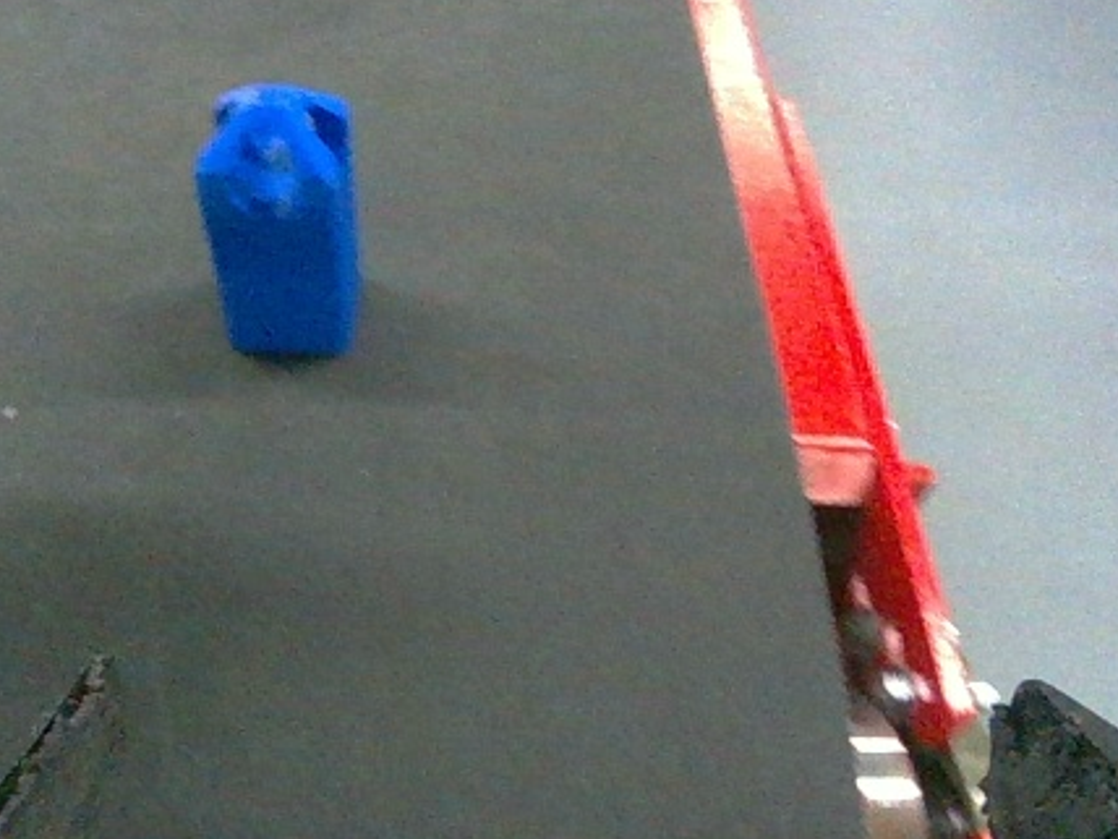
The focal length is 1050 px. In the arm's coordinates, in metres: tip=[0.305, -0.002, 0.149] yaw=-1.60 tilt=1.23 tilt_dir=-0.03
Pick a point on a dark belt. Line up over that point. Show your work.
Dark belt: pixel (390, 578)
Where the gripper would land: below the picture
Gap right in the picture: about -0.032 m
Gap up in the picture: about 0.142 m
Picture right, in the arm's axes = (cos(yaw), sin(yaw)) = (cos(-1.60), sin(-1.60)) = (-0.029, -1.000)
Picture up, in the arm's axes = (-sin(yaw), cos(yaw)) = (1.000, -0.029)
Move = gap right * picture right + gap up * picture up = -0.032 * (-0.029, -1.000) + 0.142 * (1.000, -0.029) = (0.143, 0.028) m
Target = tip + move = (0.305, -0.002) + (0.143, 0.028) = (0.448, 0.026) m
Length of the move = sqrt(0.143^2 + 0.028^2) = 0.146 m
Lined up to begin with (within 0.02 m)? 0.146 >= 0.02, so no
